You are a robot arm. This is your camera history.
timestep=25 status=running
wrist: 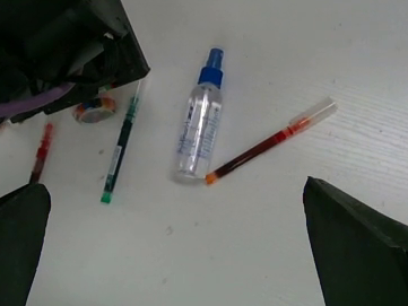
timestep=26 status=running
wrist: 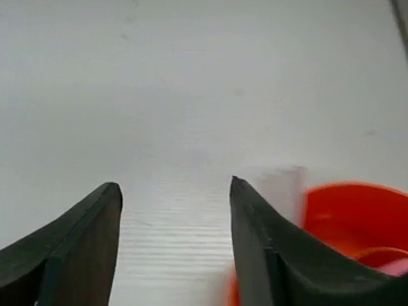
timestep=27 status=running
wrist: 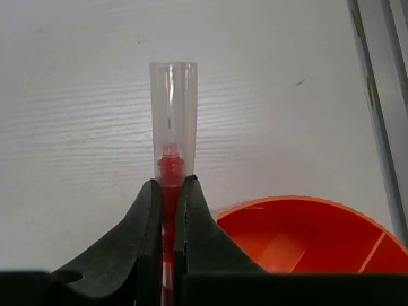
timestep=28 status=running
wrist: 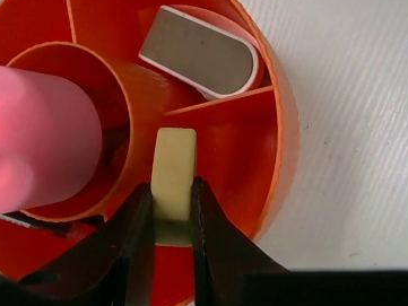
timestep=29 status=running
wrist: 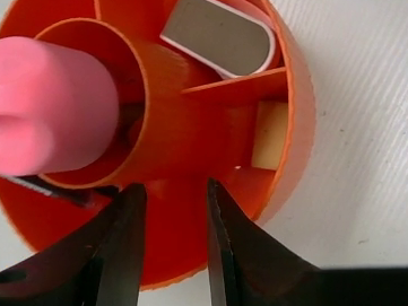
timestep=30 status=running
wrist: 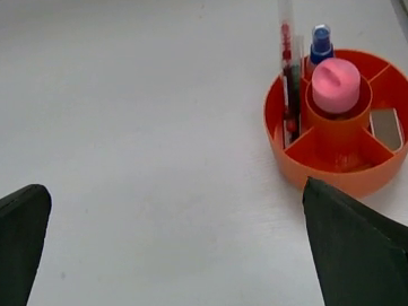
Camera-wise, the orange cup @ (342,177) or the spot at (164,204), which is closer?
The orange cup @ (342,177) is nearer the lens.
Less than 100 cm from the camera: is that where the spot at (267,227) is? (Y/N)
Y.
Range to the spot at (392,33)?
Somewhere near 58.4 cm.
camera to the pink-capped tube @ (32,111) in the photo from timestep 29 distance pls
It's roughly 11.9 cm from the lens.
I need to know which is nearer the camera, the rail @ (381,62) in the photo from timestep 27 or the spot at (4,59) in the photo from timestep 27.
The spot at (4,59) in the photo from timestep 27 is closest.
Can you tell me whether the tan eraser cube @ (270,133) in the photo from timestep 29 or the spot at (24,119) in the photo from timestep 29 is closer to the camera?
Going with the spot at (24,119) in the photo from timestep 29.
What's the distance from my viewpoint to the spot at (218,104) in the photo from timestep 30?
The camera is 59.7 cm from the spot at (218,104) in the photo from timestep 30.
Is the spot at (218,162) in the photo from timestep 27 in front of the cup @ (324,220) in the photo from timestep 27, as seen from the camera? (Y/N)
N.
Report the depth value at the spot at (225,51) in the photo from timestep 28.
I'd estimate 18.7 cm.
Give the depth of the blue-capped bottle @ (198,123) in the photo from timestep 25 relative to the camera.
43.0 cm, roughly.
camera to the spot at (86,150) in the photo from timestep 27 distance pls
Roughly 28.2 cm from the viewpoint.
